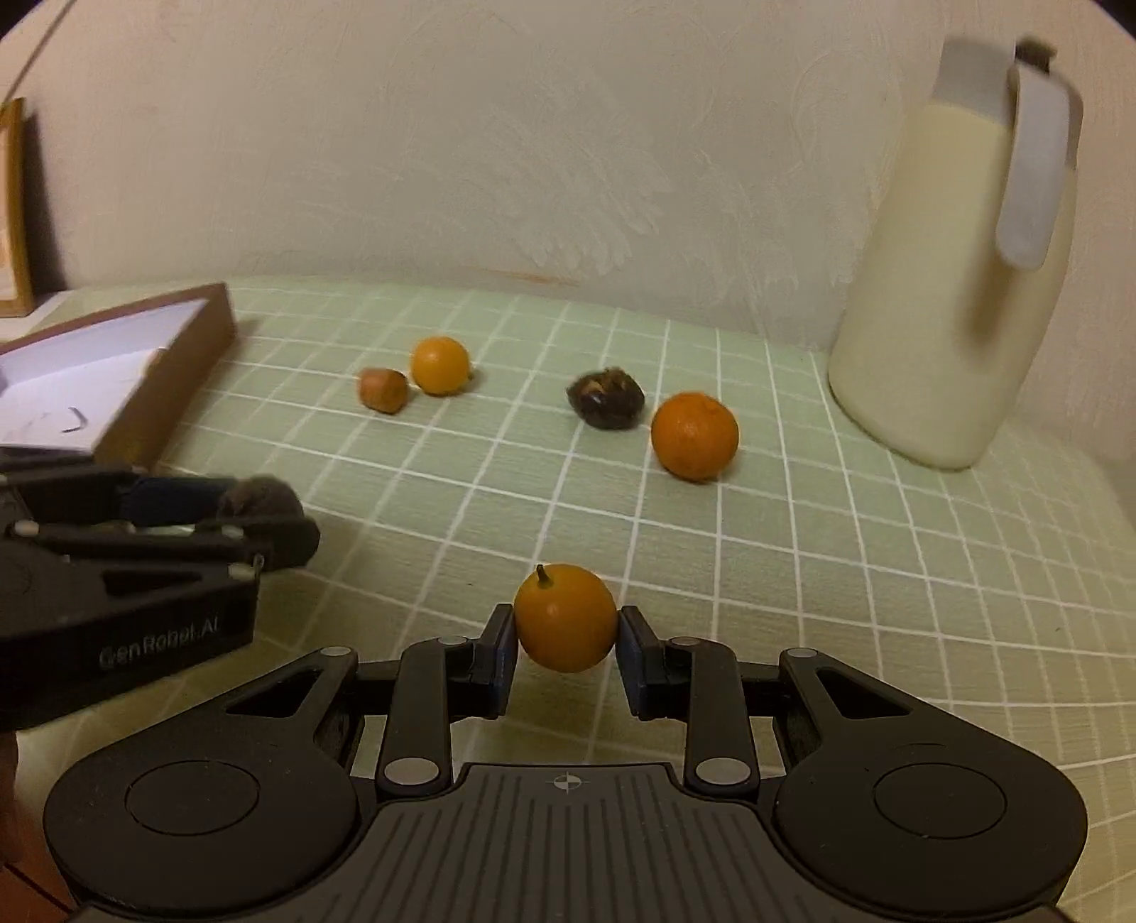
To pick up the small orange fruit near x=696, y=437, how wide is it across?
0.042 meters
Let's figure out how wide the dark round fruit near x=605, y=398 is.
0.038 meters
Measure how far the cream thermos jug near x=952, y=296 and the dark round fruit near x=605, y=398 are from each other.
0.201 meters
